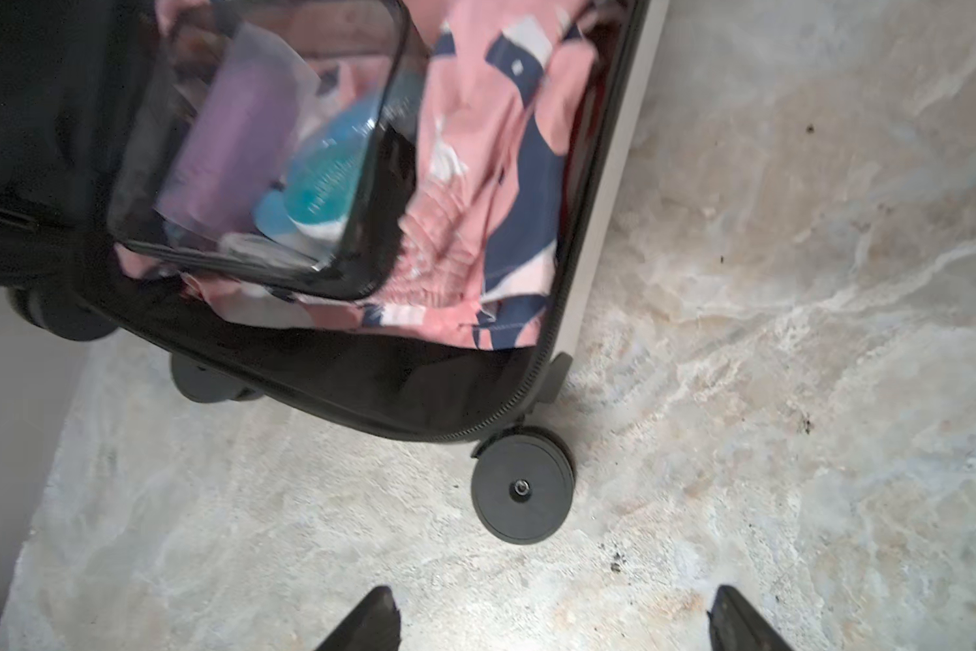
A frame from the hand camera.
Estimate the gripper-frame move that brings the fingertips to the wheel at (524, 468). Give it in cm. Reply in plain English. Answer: Move 0.8 cm to the left, 7.3 cm down and 13.1 cm forward.
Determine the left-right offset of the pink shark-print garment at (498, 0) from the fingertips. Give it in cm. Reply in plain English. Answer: That's 1.7 cm to the left.
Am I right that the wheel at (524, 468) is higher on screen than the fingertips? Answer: Yes.
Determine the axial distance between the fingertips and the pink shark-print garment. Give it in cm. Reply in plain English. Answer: 18.4 cm more.
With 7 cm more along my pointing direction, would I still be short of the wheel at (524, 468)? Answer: yes
